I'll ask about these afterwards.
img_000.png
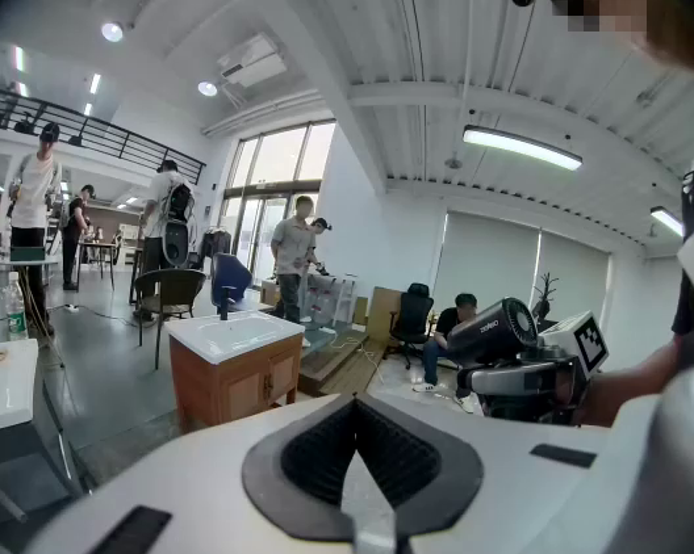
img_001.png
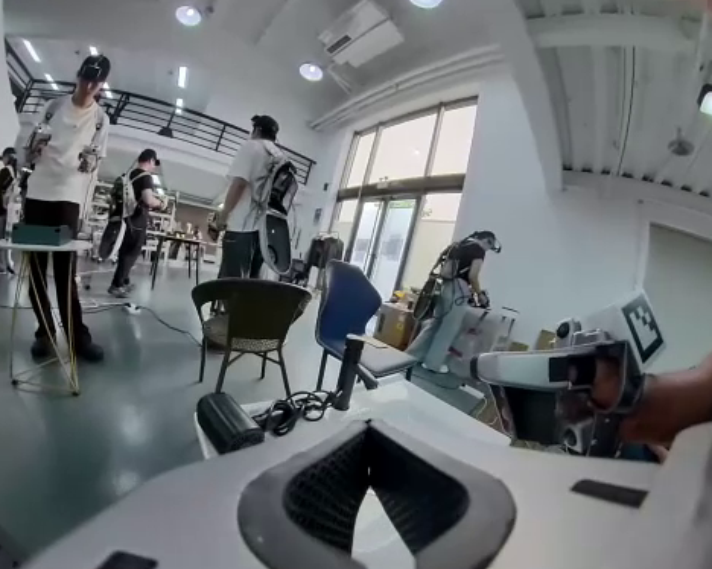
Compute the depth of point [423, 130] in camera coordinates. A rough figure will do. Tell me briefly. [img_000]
Point [423, 130] sits about 1.9 meters away.
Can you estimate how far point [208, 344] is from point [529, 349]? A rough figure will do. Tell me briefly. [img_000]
Roughly 0.9 meters in a straight line.
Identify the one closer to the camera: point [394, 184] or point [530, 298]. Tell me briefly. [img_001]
Point [530, 298] is nearer.
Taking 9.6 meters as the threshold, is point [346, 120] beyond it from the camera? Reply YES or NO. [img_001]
NO
